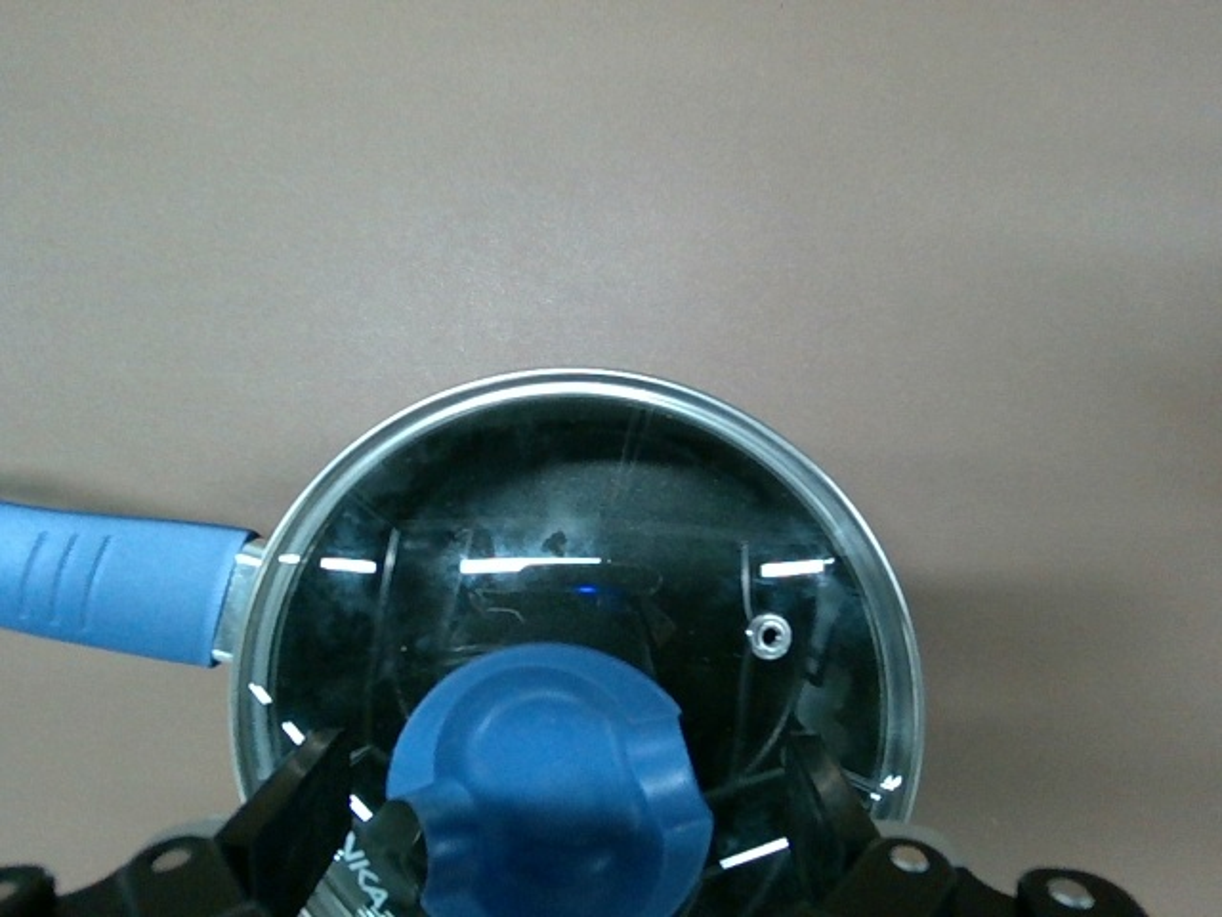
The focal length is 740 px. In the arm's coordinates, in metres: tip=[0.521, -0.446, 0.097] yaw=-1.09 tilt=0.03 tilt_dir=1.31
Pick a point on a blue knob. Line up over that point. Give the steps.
Blue knob: pixel (554, 767)
Spot straight below the gripper: (570, 746)
Offset right in the picture ≈ 0.000 m
Offset up in the picture ≈ 0.011 m (measured in the arm's xy plane; from this camera angle, the point appears below the landing spot)
Picture right, in the arm's axes = (cos(yaw), sin(yaw)) = (cos(-1.09), sin(-1.09)) = (0.462, -0.887)
Picture up, in the arm's axes = (-sin(yaw), cos(yaw)) = (0.887, 0.462)
Move = offset right × picture right + offset up × picture up = 0.000 × (0.462, -0.887) + 0.011 × (0.887, 0.462) = (0.010, 0.005) m
New position = tip + move = (0.521, -0.446) + (0.010, 0.005) = (0.531, -0.441) m
Length of the move = √(0.010² + 0.005²) = 0.011 m
Lined up before moving (within 0.02 m)? 0.011 < 0.02, so yes
